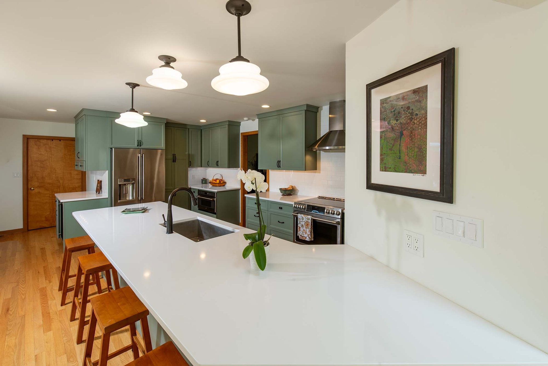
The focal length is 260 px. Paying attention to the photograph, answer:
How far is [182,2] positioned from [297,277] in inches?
61.8

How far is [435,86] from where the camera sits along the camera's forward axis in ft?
3.71

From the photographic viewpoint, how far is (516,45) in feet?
2.80

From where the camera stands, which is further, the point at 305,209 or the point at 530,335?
the point at 305,209

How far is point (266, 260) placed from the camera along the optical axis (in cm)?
148

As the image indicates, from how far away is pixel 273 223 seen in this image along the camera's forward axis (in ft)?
13.2

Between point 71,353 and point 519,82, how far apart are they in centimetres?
311

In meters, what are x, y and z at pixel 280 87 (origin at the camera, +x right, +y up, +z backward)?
(0.07, 1.08, -2.93)

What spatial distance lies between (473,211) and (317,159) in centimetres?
310

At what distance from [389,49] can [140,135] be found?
4.45m

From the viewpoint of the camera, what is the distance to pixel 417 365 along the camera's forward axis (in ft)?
2.41

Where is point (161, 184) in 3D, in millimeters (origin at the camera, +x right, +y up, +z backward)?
(-2155, -31, -4945)

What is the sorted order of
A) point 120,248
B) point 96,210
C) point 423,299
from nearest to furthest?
1. point 423,299
2. point 120,248
3. point 96,210

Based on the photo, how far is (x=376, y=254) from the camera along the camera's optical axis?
1.52 meters

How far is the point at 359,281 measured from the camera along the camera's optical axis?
1.24 meters

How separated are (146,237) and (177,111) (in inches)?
114

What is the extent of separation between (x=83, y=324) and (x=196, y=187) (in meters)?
3.67

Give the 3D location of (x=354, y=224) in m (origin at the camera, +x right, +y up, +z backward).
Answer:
(0.54, -0.28, -1.72)

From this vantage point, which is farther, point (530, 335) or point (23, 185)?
point (23, 185)

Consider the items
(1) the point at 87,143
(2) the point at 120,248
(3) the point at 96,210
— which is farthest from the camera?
(1) the point at 87,143

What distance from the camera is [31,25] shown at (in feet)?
5.33

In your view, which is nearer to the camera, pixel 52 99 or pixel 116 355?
pixel 116 355

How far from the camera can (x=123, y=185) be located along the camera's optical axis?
4.50 meters
